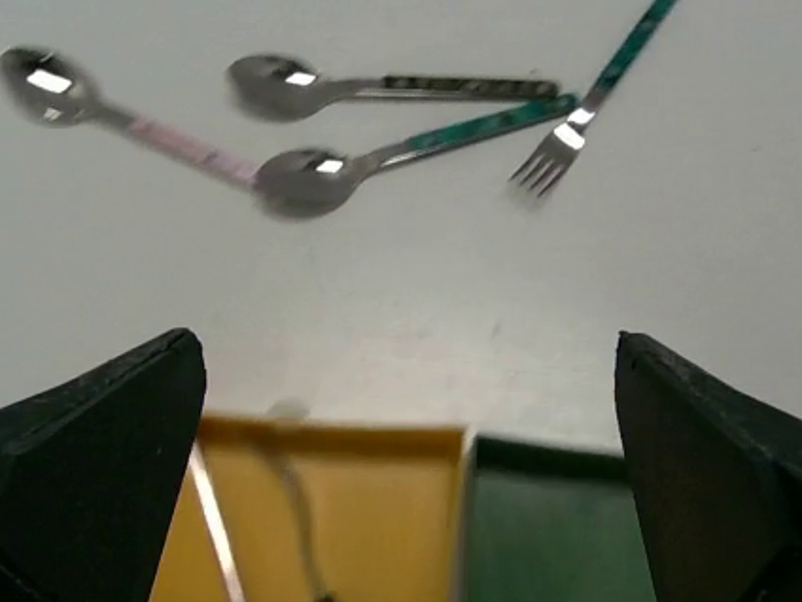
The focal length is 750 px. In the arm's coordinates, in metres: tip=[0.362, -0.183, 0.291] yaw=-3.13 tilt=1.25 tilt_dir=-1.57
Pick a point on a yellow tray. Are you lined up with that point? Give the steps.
Yellow tray: pixel (381, 485)
Going straight down, the gripper lands at: (404, 477)
Gap right in the image: about -0.012 m
Gap up in the image: about -0.005 m
Image right, in the arm's axes = (cos(yaw), sin(yaw)) = (cos(-3.13), sin(-3.13)) = (-1.000, -0.012)
Image up, in the arm's axes = (-sin(yaw), cos(yaw)) = (0.012, -1.000)
Move = gap right * image right + gap up * image up = -0.012 * (-1.000, -0.012) + (-0.005) * (0.012, -1.000) = (0.012, 0.005) m
New position = tip + move = (0.362, -0.183) + (0.012, 0.005) = (0.374, -0.178) m
Length of the move = sqrt(0.012^2 + 0.005^2) = 0.013 m
Lined up (within 0.02 m)? 0.013 < 0.02, so yes
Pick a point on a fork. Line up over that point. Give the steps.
Fork: pixel (557, 152)
Going straight down, the gripper lands at: (404, 477)
Gap right in the image: about 0.094 m
Gap up in the image: about 0.201 m
Image right, in the arm's axes = (cos(yaw), sin(yaw)) = (cos(-3.13), sin(-3.13)) = (-1.000, -0.012)
Image up, in the arm's axes = (-sin(yaw), cos(yaw)) = (0.012, -1.000)
Move = gap right * image right + gap up * image up = 0.094 * (-1.000, -0.012) + 0.201 * (0.012, -1.000) = (-0.092, -0.202) m
New position = tip + move = (0.362, -0.183) + (-0.092, -0.202) = (0.270, -0.385) m
Length of the move = sqrt((-0.092)^2 + (-0.202)^2) = 0.222 m
Lined up already (within 0.02 m)? 0.222 >= 0.02, so no
